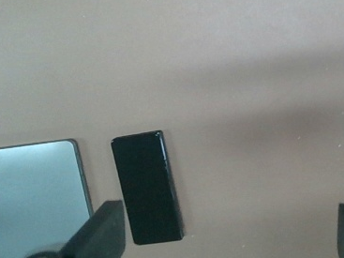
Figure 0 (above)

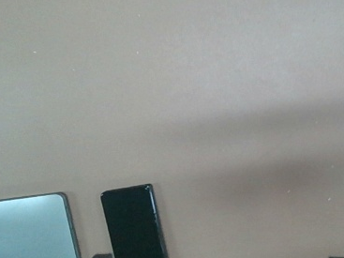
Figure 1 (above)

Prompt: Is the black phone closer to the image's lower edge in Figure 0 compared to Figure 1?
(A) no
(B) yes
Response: A

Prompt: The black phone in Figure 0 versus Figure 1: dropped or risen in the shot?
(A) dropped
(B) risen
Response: B

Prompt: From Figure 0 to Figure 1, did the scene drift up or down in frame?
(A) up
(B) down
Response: B

